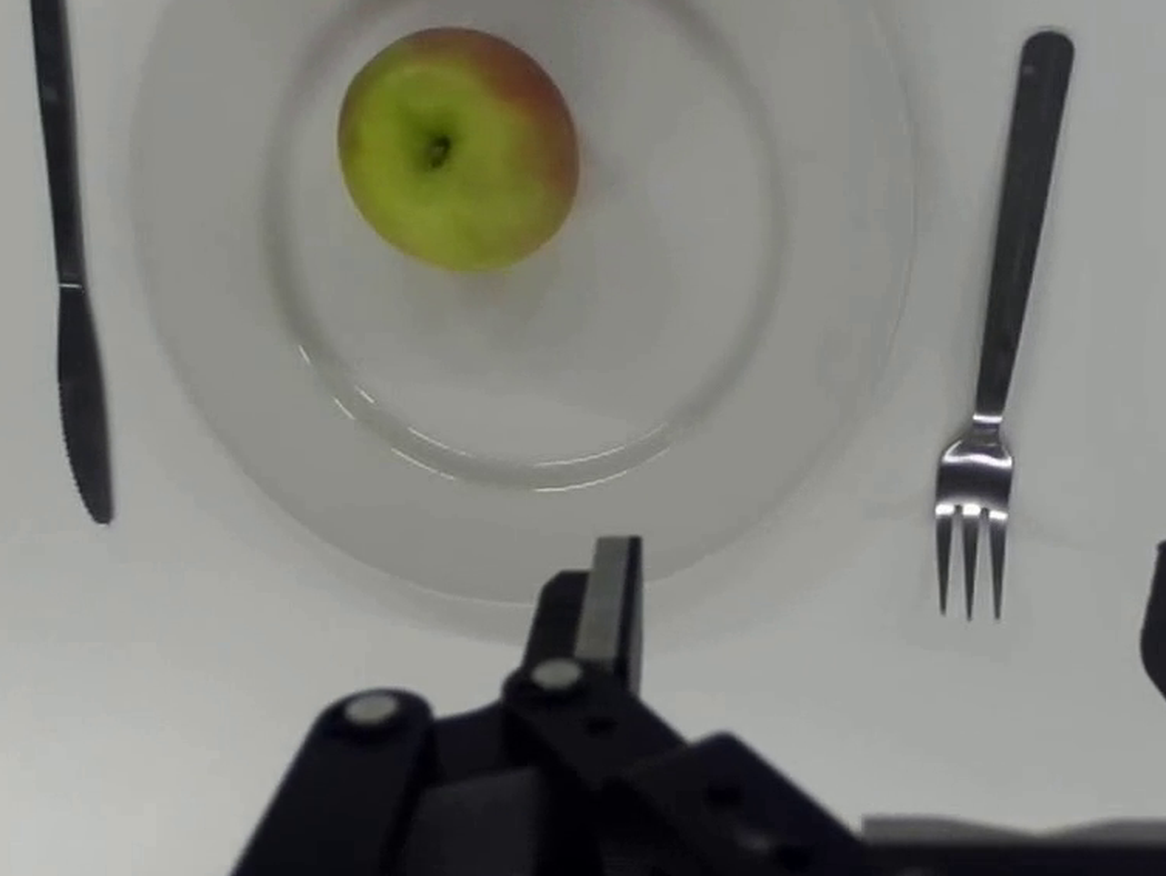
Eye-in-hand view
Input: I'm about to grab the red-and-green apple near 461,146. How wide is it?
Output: That'd be about 2.7 inches.
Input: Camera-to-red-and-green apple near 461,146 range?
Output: Close to 11.4 inches.
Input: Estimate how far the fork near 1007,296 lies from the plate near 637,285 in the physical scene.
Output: About 4.8 inches apart.
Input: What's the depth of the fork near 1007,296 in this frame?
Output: I'd estimate 13.7 inches.
